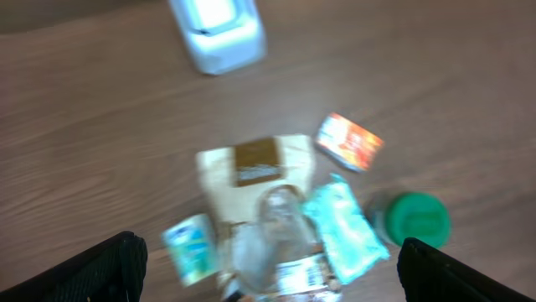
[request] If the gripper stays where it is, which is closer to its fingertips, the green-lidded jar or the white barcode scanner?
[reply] green-lidded jar
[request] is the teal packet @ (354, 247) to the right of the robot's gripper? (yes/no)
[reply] Yes.
